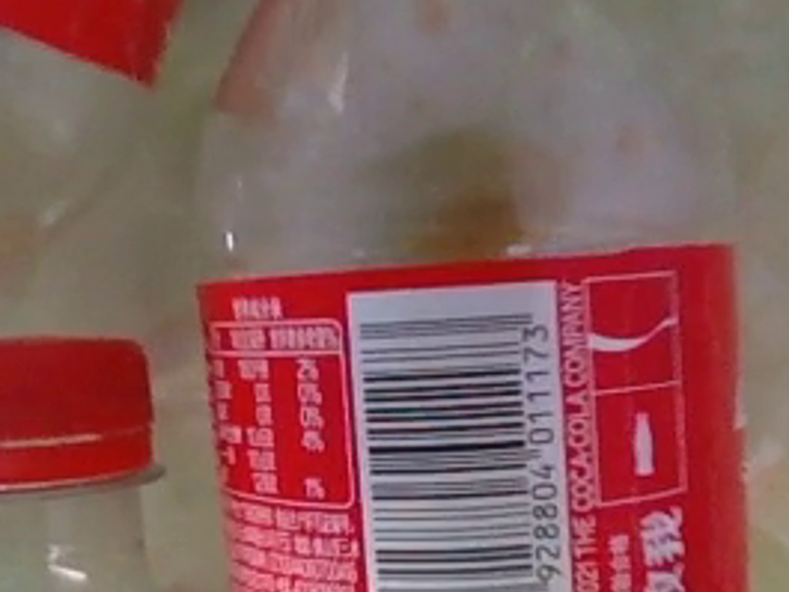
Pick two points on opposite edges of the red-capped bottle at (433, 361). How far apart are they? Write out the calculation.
True size ≈ 5.7 cm
Opposite edges: (208, 369), (738, 352)
Size in the image = √((738 − 208)² + (369 − 352)²) = 530 px
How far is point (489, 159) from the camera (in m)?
0.118
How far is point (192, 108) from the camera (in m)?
0.175
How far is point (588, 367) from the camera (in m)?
0.112
